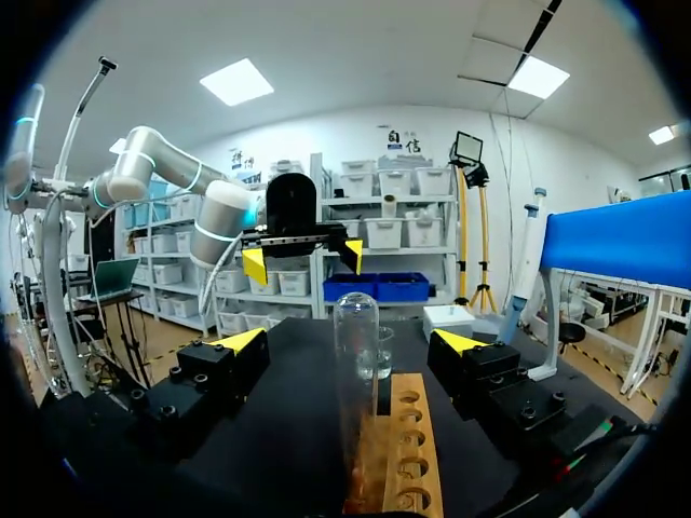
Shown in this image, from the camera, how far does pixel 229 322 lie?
2.03 meters

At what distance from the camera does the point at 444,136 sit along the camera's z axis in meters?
2.16

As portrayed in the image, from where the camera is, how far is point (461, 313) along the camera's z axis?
48.1 cm

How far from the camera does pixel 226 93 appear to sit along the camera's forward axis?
166.3 cm

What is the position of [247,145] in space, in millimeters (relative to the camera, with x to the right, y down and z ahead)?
(-1354, -1432, 2559)

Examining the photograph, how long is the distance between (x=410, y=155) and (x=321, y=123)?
1124 millimetres

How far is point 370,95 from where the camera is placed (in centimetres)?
207.7

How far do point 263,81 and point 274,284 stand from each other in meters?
2.00

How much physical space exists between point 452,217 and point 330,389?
1865mm

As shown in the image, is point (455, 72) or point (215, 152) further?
point (215, 152)

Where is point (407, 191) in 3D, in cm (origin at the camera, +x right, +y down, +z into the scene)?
(47.3, -50.9, 179.2)

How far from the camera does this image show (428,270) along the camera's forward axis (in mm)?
2255

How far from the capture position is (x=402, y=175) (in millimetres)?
1779

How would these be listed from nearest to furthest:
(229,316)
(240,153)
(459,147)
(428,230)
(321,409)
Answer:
1. (321,409)
2. (459,147)
3. (428,230)
4. (229,316)
5. (240,153)

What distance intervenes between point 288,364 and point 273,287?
1.72 meters

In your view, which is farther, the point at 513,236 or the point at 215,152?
the point at 215,152

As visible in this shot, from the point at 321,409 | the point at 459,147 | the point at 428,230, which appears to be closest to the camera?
the point at 321,409

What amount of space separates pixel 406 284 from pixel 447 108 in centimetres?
213.4

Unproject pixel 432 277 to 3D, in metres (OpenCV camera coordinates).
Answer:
(0.850, 0.254, 2.245)

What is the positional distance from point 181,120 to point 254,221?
9.979 feet

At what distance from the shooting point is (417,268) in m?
2.28

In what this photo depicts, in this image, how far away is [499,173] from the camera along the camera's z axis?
2061 mm
